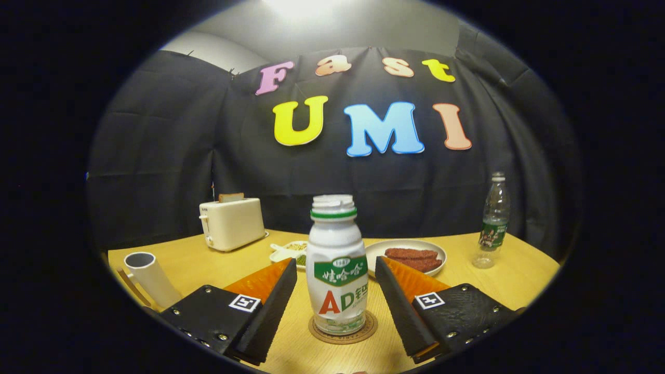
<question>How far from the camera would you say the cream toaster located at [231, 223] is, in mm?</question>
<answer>Roughly 455 millimetres</answer>
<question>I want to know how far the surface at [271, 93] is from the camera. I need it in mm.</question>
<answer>Roughly 925 millimetres</answer>
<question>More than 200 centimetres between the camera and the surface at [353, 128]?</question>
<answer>No</answer>
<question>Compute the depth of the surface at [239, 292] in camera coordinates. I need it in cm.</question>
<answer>Roughly 7.7 centimetres</answer>
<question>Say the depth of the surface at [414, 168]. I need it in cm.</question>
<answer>Roughly 67.4 centimetres</answer>
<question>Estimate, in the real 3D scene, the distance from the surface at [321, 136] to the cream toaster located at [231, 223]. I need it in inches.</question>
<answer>Roughly 24.0 inches</answer>
